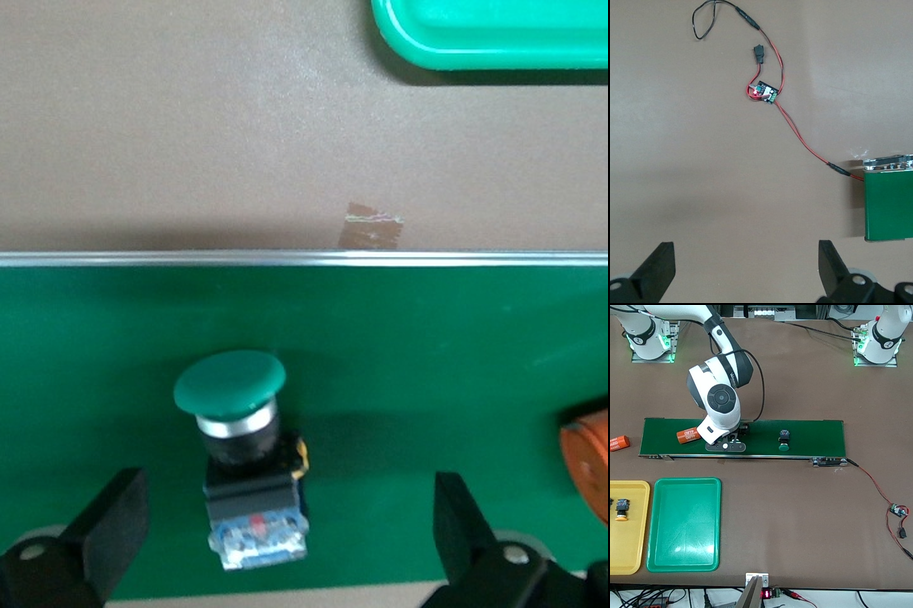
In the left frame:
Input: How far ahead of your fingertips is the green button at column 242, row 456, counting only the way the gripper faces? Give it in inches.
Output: About 0.3 inches.
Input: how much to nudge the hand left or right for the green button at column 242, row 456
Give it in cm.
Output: 1.9 centimetres to the left.
